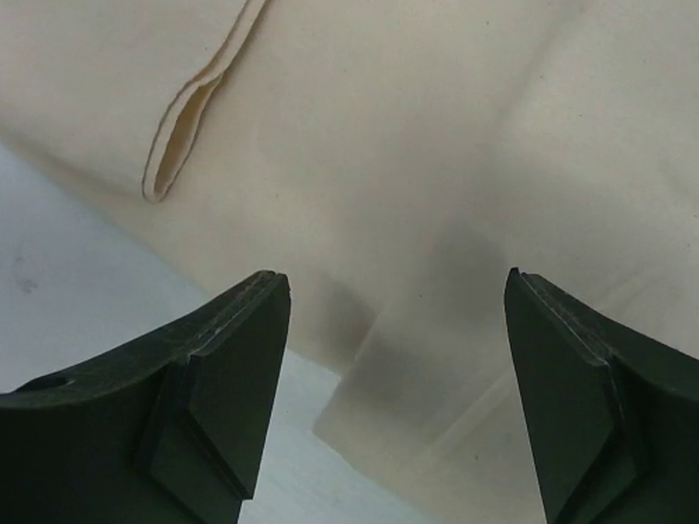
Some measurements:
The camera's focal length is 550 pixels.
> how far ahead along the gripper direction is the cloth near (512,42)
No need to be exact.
4 inches
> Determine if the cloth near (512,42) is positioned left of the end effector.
no
